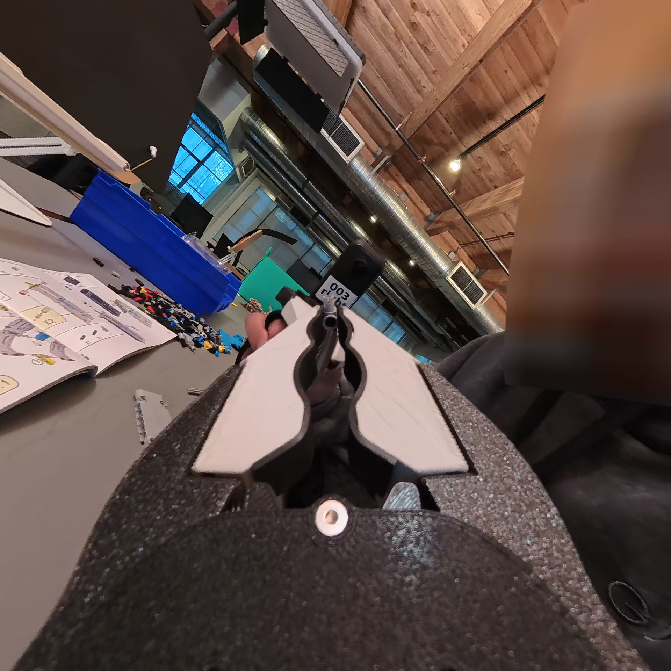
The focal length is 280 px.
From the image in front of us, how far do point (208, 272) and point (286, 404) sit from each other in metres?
0.537

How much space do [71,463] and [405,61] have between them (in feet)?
12.993

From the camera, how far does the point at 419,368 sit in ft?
0.305

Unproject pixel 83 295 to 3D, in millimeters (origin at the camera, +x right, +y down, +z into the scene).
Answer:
(-272, -43, 304)

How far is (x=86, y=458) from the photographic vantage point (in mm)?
164

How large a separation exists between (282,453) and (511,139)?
371.1cm

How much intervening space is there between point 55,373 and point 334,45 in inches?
33.32

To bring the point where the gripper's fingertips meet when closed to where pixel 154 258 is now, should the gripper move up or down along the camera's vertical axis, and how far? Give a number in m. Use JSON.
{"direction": "up", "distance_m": 0.129}

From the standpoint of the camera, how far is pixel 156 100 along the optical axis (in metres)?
0.440

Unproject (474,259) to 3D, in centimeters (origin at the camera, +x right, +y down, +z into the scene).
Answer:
(217.5, -119.3, 441.9)

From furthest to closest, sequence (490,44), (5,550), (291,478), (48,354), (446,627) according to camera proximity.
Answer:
1. (490,44)
2. (48,354)
3. (5,550)
4. (291,478)
5. (446,627)

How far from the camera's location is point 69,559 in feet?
0.399

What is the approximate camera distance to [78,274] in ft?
1.120

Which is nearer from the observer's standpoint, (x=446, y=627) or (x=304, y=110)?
(x=446, y=627)

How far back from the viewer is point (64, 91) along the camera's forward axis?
0.308m

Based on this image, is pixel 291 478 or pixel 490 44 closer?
pixel 291 478

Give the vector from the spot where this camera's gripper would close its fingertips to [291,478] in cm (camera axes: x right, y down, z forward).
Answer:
(-1.2, 5.2, -7.9)

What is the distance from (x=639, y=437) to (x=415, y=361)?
274 millimetres

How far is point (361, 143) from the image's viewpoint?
3.326m

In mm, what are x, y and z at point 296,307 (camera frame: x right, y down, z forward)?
(-28, -20, 202)

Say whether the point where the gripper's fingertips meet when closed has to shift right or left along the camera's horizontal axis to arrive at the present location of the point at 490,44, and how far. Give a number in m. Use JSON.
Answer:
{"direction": "right", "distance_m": 1.101}

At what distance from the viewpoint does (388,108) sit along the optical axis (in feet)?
11.123

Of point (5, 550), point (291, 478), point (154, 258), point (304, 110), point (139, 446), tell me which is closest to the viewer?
point (291, 478)

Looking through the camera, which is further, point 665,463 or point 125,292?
point 125,292

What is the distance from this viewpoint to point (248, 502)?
0.188 ft

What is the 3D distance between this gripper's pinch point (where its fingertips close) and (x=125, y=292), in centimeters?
38.7

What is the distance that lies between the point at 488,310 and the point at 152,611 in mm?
4842
